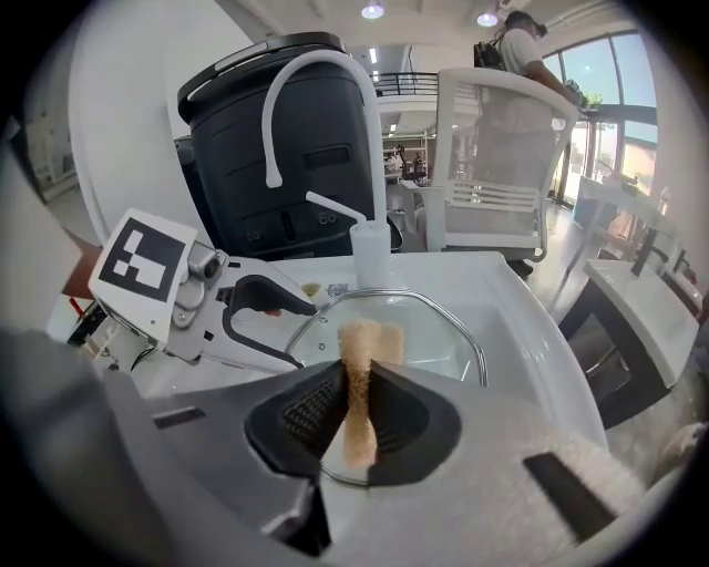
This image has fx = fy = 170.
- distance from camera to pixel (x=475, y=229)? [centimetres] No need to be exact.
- About 46 cm
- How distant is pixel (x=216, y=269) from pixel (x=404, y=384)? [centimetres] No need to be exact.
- About 17 cm
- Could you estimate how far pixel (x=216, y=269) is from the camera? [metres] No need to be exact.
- About 0.12 m
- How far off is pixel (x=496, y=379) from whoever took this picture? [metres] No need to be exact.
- About 0.18 m
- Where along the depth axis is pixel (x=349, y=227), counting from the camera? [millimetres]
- About 485 mm
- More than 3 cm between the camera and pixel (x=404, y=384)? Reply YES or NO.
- YES
